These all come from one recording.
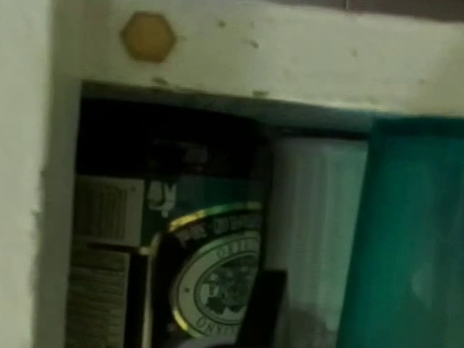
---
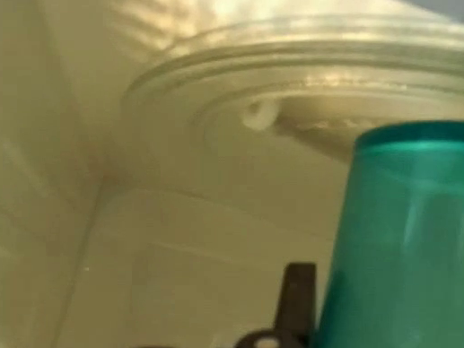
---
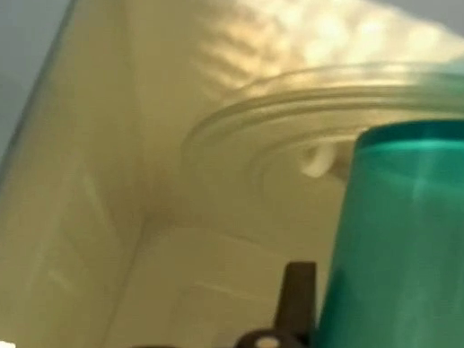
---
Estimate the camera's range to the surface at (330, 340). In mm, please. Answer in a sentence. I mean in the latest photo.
The distance from the camera to the surface at (330, 340) is 152 mm.

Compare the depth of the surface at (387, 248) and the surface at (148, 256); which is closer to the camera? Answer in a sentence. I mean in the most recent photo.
Measured from the camera, the closer of the surface at (387, 248) and the surface at (148, 256) is the surface at (387, 248).

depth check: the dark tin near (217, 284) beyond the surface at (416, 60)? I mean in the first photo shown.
Yes

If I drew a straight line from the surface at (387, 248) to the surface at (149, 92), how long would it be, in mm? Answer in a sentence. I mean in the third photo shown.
The actual distance between the surface at (387, 248) and the surface at (149, 92) is close to 101 mm.

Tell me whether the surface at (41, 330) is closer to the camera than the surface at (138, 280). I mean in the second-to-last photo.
Yes

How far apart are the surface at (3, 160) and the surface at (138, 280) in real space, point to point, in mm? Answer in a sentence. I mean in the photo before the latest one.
Taking depth into account, the surface at (3, 160) and the surface at (138, 280) are 195 mm apart.

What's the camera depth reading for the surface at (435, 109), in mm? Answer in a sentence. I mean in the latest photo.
The surface at (435, 109) has a depth from the camera of 166 mm.

